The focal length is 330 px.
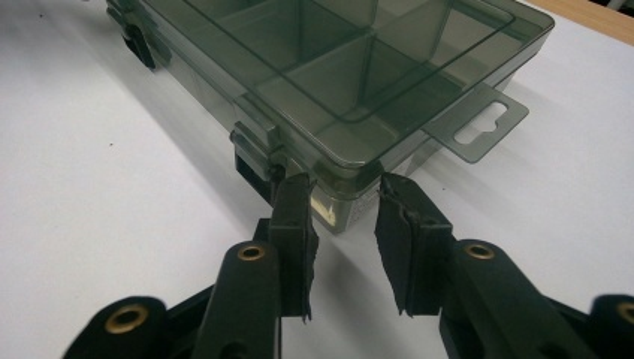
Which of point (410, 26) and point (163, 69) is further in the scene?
point (163, 69)

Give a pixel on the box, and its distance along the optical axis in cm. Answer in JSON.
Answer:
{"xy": [352, 68], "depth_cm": 13.5}

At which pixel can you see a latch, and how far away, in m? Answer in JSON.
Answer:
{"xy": [254, 150], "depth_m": 0.100}

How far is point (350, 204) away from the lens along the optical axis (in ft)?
0.303

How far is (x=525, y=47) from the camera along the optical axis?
0.447 ft

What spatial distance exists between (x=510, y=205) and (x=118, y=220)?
166 millimetres

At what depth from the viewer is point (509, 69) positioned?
0.443 ft

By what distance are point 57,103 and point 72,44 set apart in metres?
0.055

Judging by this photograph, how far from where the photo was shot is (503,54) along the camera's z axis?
13.2cm

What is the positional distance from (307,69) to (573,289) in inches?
5.14

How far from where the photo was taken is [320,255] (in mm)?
126

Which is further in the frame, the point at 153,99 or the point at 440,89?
the point at 153,99

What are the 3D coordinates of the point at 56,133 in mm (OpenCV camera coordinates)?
(-126, -22, 156)

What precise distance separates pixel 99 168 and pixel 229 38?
0.281 feet

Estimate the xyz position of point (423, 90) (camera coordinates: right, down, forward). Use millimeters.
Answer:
(38, -32, 116)

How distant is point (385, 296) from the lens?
0.118 m

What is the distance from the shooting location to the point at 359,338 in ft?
0.358

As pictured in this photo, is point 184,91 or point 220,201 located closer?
point 220,201

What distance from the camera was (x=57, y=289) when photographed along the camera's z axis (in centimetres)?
11.4
